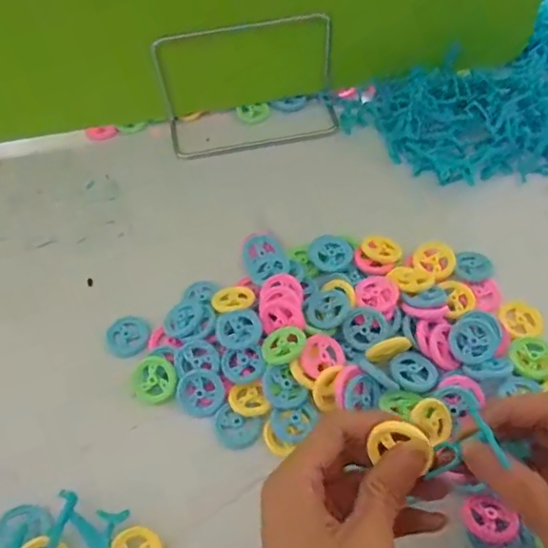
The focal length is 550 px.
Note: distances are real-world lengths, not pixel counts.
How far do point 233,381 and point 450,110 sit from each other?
29.6cm

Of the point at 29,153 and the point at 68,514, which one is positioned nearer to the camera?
the point at 68,514

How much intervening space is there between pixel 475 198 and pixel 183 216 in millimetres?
241

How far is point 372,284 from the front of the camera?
37.6cm

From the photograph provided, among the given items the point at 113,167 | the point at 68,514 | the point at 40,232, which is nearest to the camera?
the point at 68,514

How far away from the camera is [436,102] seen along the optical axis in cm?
46.9

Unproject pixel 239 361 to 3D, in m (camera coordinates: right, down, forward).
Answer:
(-0.022, 0.056, 0.357)

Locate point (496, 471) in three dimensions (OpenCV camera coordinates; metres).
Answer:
(0.097, 0.086, 0.240)

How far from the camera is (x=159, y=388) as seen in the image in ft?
1.160

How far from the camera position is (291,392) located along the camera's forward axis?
344 mm

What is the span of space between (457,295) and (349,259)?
0.079m

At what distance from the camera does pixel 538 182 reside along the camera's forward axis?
0.447 m

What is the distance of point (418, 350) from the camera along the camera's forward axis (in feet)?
1.181

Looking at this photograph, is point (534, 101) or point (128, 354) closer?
point (128, 354)

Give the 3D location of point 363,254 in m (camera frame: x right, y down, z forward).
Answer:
(0.065, -0.014, 0.400)

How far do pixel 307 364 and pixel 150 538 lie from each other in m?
0.133

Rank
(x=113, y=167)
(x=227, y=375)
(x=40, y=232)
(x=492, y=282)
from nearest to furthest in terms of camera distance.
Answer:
(x=227, y=375) → (x=492, y=282) → (x=40, y=232) → (x=113, y=167)

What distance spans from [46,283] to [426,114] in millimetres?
337

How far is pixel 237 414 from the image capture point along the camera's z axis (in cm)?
34.5

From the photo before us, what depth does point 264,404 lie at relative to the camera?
345 mm

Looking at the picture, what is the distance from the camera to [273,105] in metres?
0.516

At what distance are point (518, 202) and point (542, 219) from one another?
0.074 feet
